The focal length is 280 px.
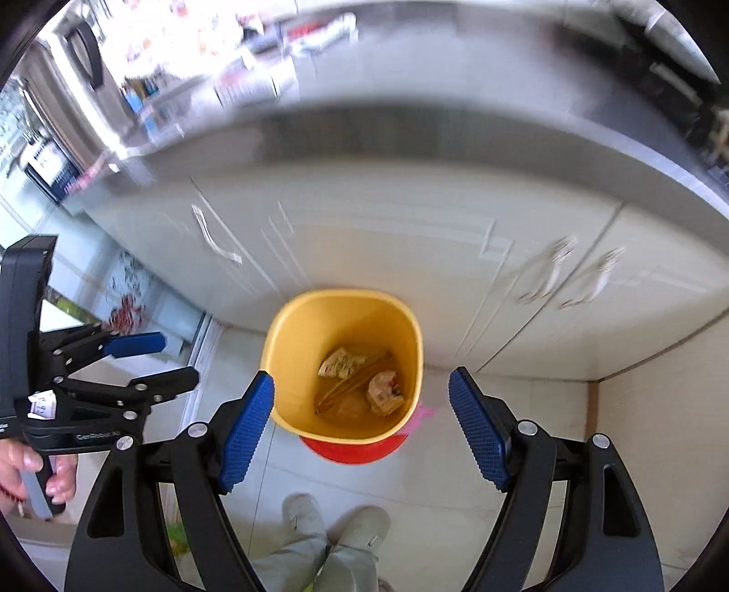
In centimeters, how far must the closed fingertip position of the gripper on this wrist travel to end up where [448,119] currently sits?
14.9

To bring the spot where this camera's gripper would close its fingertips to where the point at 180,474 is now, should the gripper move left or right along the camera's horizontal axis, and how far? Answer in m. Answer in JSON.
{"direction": "left", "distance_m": 0.051}

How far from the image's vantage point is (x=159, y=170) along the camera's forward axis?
0.210 m

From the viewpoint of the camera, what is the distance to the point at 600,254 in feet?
0.656

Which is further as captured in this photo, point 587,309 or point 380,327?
point 380,327

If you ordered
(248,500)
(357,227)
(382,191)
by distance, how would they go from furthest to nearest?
(248,500) → (357,227) → (382,191)

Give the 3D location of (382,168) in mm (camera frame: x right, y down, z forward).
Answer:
(14, -100, 198)

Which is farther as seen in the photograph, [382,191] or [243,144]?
[382,191]

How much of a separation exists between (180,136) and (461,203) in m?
0.251

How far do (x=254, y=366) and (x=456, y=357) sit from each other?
660 mm

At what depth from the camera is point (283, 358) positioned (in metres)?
0.411

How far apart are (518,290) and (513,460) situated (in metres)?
0.282

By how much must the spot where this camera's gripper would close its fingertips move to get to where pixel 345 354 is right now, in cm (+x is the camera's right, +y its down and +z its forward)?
(-3.9, 7.5, 42.9)

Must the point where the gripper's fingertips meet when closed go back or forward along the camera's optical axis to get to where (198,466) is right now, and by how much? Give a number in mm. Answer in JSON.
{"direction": "back", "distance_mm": 72}

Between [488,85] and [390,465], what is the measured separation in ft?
2.744

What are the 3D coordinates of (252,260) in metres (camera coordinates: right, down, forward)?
(-0.174, -0.060, 0.408)

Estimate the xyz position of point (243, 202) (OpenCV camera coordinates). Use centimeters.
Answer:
(-13.3, -10.7, 27.5)

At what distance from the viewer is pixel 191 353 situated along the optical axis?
0.885 meters

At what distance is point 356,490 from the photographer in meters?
0.677

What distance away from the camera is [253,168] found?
22.4cm

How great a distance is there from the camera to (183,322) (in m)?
0.853

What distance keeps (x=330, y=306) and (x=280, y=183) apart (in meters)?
0.237

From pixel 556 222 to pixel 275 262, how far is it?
36.0 centimetres

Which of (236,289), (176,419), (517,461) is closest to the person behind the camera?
(517,461)

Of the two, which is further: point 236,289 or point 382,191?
point 236,289

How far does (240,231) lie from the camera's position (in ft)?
1.100

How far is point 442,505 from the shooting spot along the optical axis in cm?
61.8
